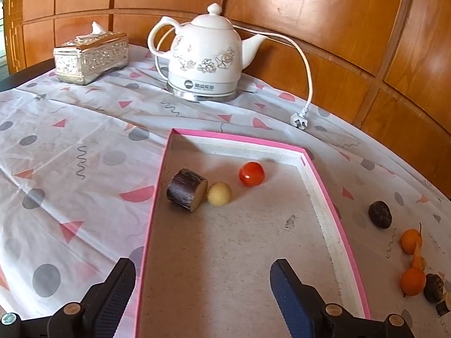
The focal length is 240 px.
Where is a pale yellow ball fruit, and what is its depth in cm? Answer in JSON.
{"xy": [219, 193], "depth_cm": 22.3}
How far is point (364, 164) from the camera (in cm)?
34.5
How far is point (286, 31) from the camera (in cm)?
38.4
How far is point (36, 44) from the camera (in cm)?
72.7
